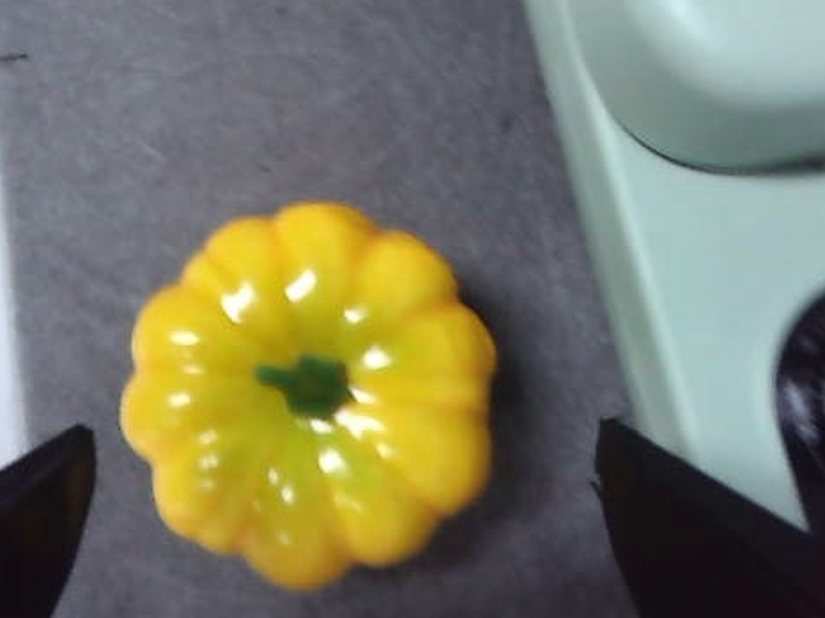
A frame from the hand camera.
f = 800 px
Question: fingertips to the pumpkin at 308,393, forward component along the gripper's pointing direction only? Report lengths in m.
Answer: 0.031 m more.

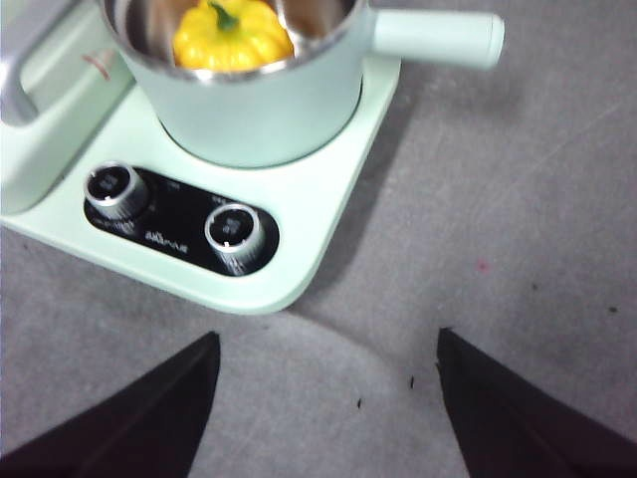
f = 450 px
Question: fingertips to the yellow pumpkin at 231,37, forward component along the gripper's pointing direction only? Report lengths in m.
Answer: 0.214 m more.

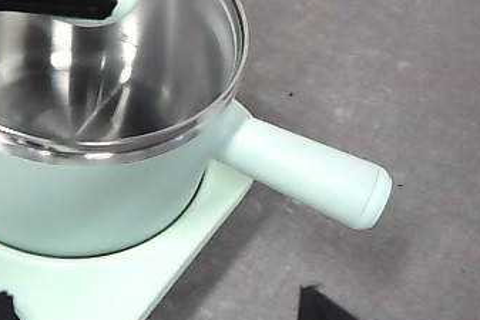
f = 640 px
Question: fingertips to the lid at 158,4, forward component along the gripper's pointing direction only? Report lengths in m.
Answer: 0.225 m more.

